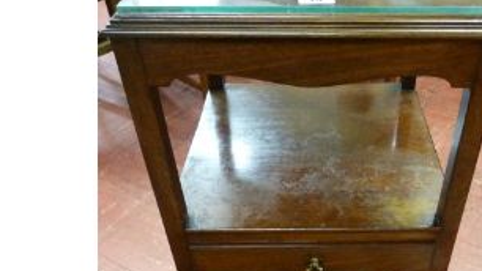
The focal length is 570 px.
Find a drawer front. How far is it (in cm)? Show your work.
Position in the image: (314, 262)
Edge pixels: (194, 262), (427, 262)
Span in the image = 427 - 194 = 233 px
True span ≈ 29.5 cm
Depth = focal length × true span / span in the image = 570 × 29.5 / 233 = 72.2 cm
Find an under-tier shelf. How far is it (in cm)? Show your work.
Position in the image: (311, 159)
Edge pixels: (188, 159), (437, 156)
Span in the image = √((437 - 188)² + (159 - 156)²) = 249 px
True span ≈ 34.1 cm
Depth = focal length × true span / span in the image = 570 × 34.1 / 249 = 78.1 cm
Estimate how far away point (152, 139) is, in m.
0.60
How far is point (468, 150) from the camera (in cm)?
60.9
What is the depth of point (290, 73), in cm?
55.5
